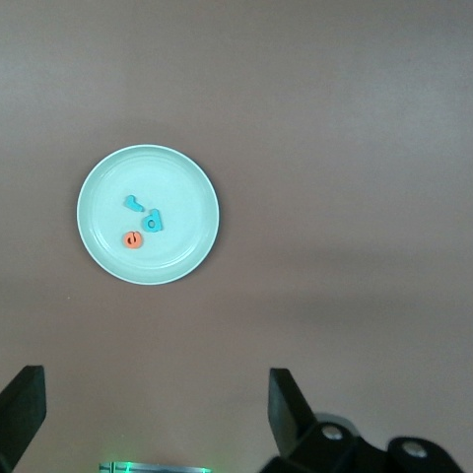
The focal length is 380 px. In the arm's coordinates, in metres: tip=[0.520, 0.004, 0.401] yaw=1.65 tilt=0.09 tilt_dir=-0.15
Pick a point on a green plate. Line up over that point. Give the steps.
Green plate: at (185, 193)
Going straight down, the gripper lands at: (181, 223)
Gap right in the image ≈ 0.006 m
Gap up in the image ≈ 0.044 m
Image right, in the arm's axes = (cos(yaw), sin(yaw)) = (cos(1.65), sin(1.65)) = (-0.079, 0.997)
Image up, in the arm's axes = (-sin(yaw), cos(yaw)) = (-0.997, -0.079)
Move = gap right * image right + gap up * image up = 0.006 * (-0.079, 0.997) + 0.044 * (-0.997, -0.079) = (-0.044, 0.003) m
New position = tip + move = (0.520, 0.004) + (-0.044, 0.003) = (0.476, 0.007) m
Length of the move = sqrt((-0.044)^2 + 0.003^2) = 0.044 m
Already lined up (within 0.02 m)? 0.044 >= 0.02, so no
